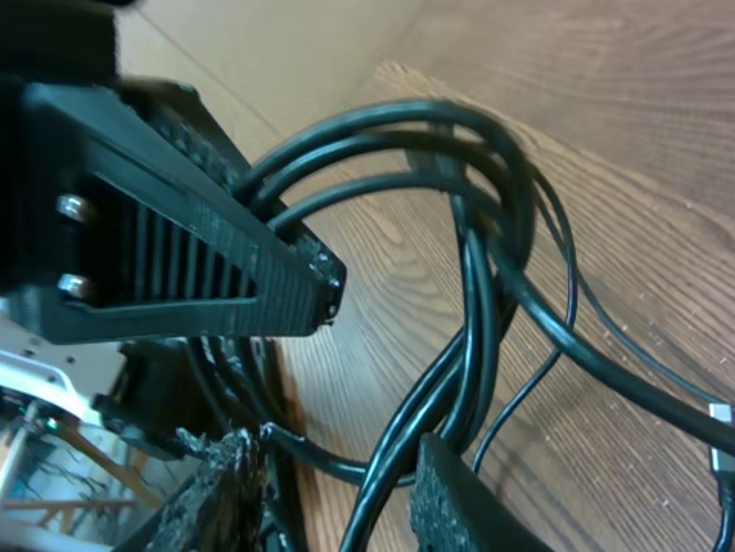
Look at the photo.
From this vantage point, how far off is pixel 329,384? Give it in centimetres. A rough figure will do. About 49 cm
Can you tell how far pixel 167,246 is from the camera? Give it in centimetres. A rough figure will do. About 12 cm
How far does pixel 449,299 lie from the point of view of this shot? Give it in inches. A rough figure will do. About 17 in
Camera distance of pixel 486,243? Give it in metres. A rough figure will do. About 0.12 m
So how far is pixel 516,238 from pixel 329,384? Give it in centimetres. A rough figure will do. About 40 cm
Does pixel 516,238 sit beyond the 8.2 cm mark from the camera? Yes
